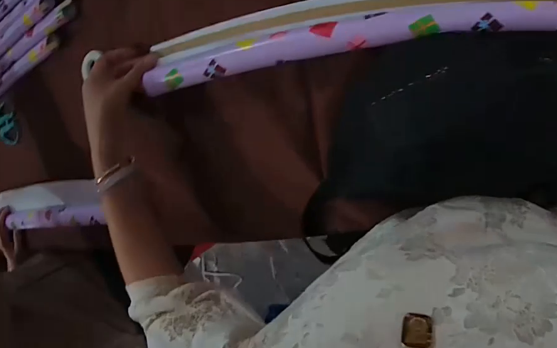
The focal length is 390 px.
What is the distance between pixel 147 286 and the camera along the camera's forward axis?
38.5 cm

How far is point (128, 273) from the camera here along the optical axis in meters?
0.400

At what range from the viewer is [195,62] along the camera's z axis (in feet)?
1.289

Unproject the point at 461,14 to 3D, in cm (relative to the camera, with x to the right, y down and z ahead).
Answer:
(14.7, -13.9, 27.9)

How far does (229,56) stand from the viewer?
374mm

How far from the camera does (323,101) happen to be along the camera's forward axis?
37.6 cm

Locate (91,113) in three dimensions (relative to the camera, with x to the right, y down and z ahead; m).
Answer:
(-0.214, -0.066, 0.392)

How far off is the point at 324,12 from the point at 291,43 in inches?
1.63

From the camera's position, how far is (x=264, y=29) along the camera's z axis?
361 millimetres

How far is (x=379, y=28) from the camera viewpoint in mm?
310

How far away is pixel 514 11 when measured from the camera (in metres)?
0.260

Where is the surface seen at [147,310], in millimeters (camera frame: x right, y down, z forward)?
(-147, 139, 375)

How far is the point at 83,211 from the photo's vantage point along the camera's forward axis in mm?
545
